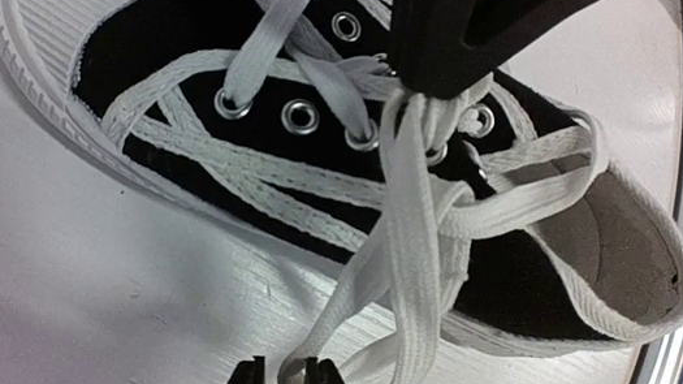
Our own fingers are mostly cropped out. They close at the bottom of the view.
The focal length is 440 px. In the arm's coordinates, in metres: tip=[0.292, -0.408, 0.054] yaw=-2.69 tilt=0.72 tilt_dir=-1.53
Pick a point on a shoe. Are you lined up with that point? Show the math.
Shoe: pixel (199, 46)
Where the gripper would land if lowered straight down: (292, 373)
Error right in the image ≈ -0.022 m
Error up in the image ≈ 0.078 m
Image right, in the arm's axes = (cos(yaw), sin(yaw)) = (cos(-2.69), sin(-2.69)) = (-0.900, -0.436)
Image up, in the arm's axes = (-sin(yaw), cos(yaw)) = (0.436, -0.900)
Move = error right × image right + error up × image up = -0.022 × (-0.900, -0.436) + 0.078 × (0.436, -0.900) = (0.054, -0.061) m
New position = tip + move = (0.292, -0.408) + (0.054, -0.061) = (0.346, -0.469) m
Distance to move = √(0.054² + (-0.061)²) = 0.081 m
Lined up (within 0.02 m)? 0.081 ≥ 0.02, so no
